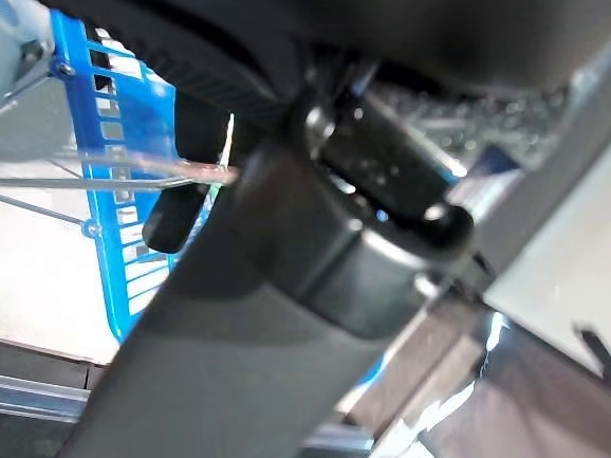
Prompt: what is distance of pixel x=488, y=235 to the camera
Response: 736 millimetres

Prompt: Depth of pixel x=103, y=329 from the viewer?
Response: 585 millimetres

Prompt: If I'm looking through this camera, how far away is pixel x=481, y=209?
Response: 695 millimetres

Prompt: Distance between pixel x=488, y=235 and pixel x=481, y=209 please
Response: 81 millimetres

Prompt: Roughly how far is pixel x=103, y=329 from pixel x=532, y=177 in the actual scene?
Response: 934 millimetres

